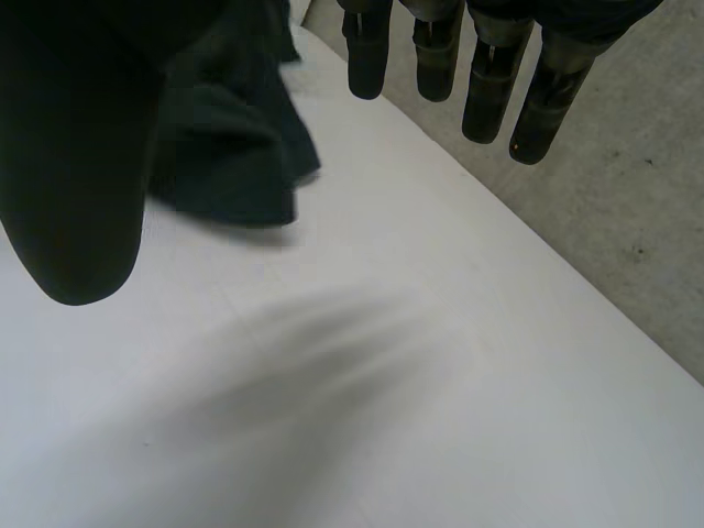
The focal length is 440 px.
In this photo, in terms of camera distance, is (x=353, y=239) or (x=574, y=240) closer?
(x=353, y=239)

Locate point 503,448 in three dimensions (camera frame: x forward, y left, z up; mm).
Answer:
(293, -105, -128)

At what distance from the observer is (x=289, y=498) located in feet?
0.669

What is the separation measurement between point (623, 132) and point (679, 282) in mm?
209

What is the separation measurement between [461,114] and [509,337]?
1.488ft

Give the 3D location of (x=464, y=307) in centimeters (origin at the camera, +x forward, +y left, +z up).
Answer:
(40.2, -10.8, -4.4)

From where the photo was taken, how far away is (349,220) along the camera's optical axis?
0.423m

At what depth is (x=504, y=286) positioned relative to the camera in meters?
0.471

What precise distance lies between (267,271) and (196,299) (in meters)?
0.061

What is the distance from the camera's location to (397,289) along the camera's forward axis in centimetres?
37.5

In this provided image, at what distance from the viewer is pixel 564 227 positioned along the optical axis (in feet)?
2.100

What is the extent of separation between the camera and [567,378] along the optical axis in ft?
1.303

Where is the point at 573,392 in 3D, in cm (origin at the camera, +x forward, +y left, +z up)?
(38.8, -20.3, -11.9)

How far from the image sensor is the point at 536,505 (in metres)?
0.269

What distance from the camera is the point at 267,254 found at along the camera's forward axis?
1.081 feet

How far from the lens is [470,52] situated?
695 mm

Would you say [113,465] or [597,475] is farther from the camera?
[597,475]

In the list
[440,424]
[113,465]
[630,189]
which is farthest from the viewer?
[630,189]

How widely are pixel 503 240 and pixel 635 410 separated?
0.244 metres

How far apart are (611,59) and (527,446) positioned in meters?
0.529

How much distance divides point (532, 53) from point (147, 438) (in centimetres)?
68.6

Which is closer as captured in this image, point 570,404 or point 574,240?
point 570,404

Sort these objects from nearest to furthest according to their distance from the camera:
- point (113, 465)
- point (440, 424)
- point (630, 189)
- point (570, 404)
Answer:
1. point (113, 465)
2. point (440, 424)
3. point (570, 404)
4. point (630, 189)
